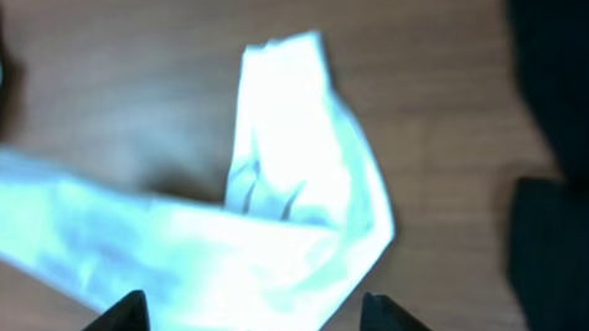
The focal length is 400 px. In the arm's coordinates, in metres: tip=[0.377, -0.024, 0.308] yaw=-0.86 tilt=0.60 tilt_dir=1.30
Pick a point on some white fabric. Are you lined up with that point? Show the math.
White fabric: pixel (247, 269)
Spot straight below the gripper: (381, 221)
Error right in the picture ≈ -0.125 m
Error up in the picture ≈ -0.049 m
Picture right, in the arm's axes = (cos(yaw), sin(yaw)) = (cos(-0.86), sin(-0.86)) = (0.652, -0.758)
Picture up, in the arm's axes = (-sin(yaw), cos(yaw)) = (0.758, 0.652)
Move = error right × picture right + error up × picture up = -0.125 × (0.652, -0.758) + (-0.049) × (0.758, 0.652) = (-0.119, 0.063) m
Goal = tip + move = (0.377, -0.024) + (-0.119, 0.063) = (0.258, 0.039) m
Length of the move = √((-0.119)² + 0.063²) = 0.135 m
Lined up (within 0.02 m)? 0.135 ≥ 0.02, so no
